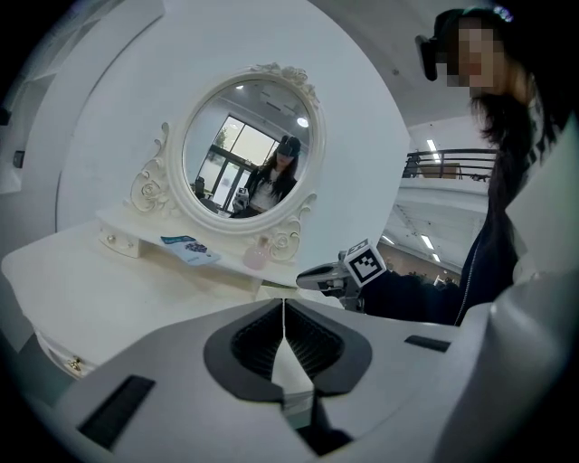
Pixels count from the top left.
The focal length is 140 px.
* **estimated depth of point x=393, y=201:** 30.6 inches
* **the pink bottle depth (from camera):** 16.7 inches
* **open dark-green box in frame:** no
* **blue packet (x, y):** x=190, y=250
